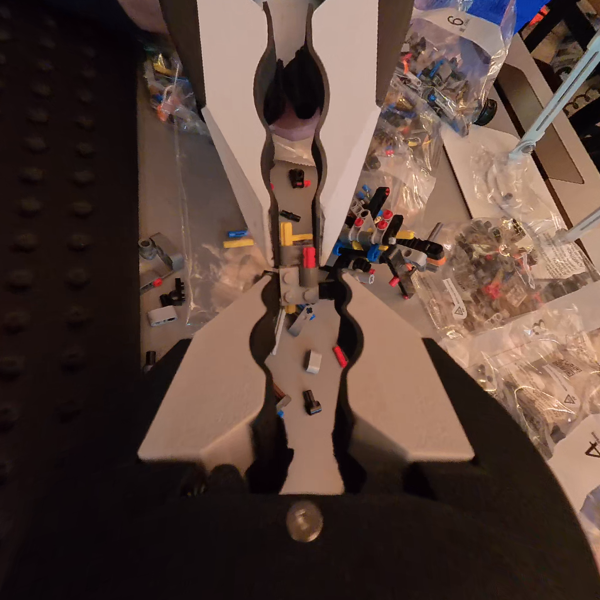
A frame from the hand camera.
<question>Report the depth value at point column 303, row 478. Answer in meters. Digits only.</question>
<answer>0.184</answer>
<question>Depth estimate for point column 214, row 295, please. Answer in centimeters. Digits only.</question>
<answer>20.9</answer>
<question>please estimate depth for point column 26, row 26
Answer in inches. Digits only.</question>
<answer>8.4</answer>
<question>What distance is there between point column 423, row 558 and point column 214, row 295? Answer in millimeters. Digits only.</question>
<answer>185</answer>
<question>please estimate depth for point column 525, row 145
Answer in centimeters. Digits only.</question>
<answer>39.2</answer>
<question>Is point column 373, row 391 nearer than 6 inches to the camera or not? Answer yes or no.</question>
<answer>yes</answer>
